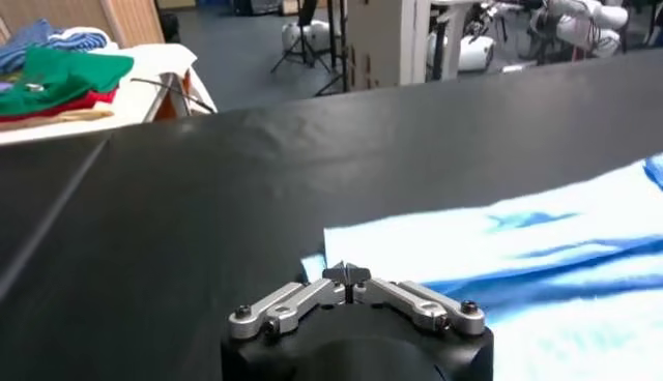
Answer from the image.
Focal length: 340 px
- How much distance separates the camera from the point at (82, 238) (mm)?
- 351 millimeters
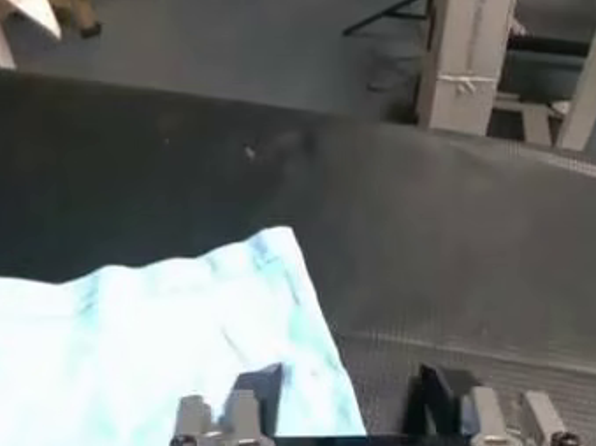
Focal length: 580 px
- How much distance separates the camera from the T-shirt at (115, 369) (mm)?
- 226 millimeters
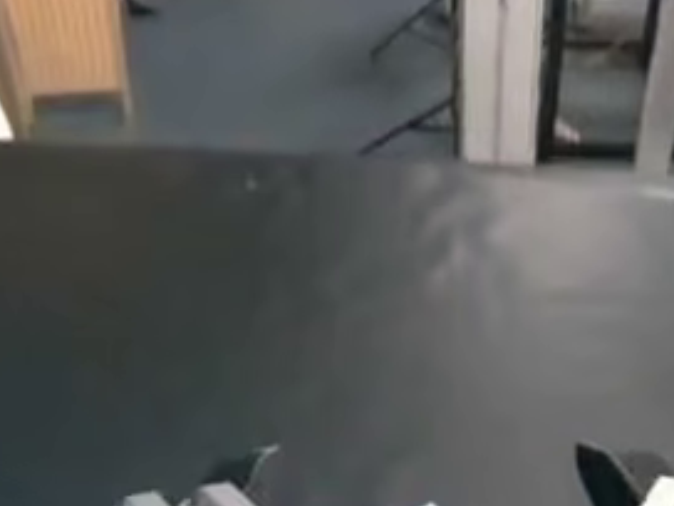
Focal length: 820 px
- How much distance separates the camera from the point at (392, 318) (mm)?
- 390 millimeters
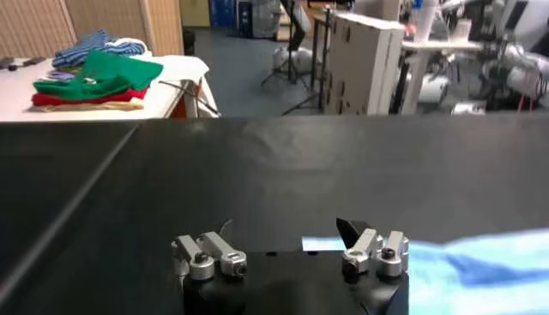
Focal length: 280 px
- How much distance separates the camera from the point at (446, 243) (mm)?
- 319 millimeters
